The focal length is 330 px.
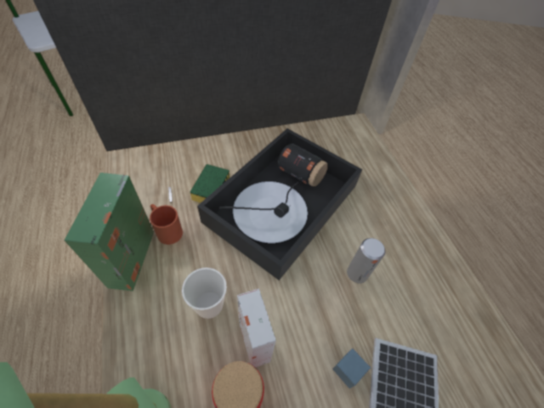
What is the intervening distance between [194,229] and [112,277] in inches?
9.04

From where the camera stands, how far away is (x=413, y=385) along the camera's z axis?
65.6 cm

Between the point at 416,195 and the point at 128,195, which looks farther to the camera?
the point at 416,195

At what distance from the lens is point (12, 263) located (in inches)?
59.93

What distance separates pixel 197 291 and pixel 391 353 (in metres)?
0.434

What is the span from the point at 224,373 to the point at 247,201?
46.5cm

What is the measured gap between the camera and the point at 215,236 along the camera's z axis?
850 millimetres

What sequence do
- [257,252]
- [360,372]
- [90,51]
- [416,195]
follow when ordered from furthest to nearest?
[416,195]
[90,51]
[257,252]
[360,372]

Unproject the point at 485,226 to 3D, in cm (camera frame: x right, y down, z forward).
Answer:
(116.6, 12.3, 179.8)

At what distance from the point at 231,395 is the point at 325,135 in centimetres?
82.5

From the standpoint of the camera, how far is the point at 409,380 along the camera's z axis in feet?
2.178

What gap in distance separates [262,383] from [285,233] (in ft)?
1.273

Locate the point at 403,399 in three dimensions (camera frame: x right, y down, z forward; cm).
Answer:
(25.7, 38.1, 64.4)

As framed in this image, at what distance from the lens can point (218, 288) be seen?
2.406 feet

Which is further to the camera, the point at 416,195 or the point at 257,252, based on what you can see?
the point at 416,195

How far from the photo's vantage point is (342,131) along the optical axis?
1.118 m

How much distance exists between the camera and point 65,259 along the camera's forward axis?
1.549 meters

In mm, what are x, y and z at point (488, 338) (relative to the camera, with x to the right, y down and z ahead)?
(483, 301, 735)

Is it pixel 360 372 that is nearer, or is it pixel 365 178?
pixel 360 372

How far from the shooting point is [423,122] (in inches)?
90.24

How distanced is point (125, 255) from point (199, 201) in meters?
0.263

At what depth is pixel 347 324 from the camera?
73.7cm

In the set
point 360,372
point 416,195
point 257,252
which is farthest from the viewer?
point 416,195
